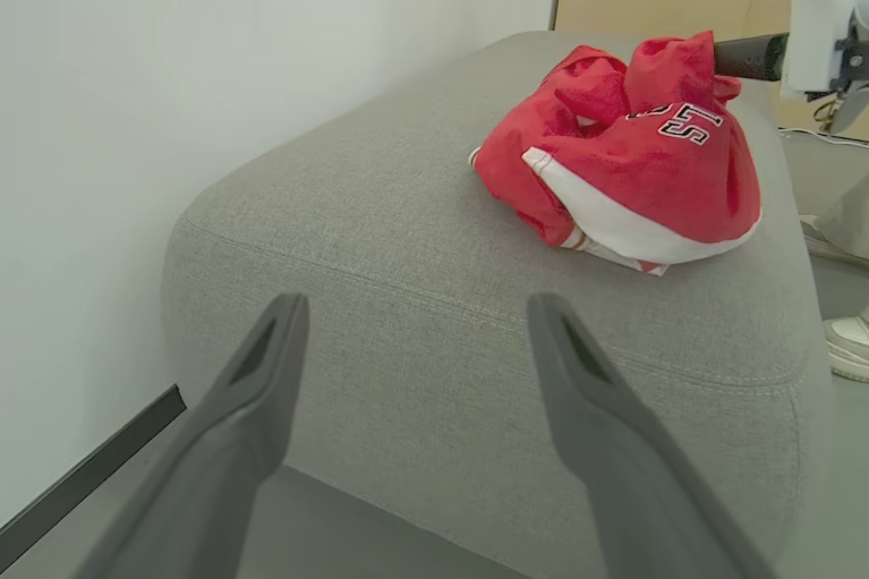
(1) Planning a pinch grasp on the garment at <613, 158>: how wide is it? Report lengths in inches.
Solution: approximately 6.6 inches
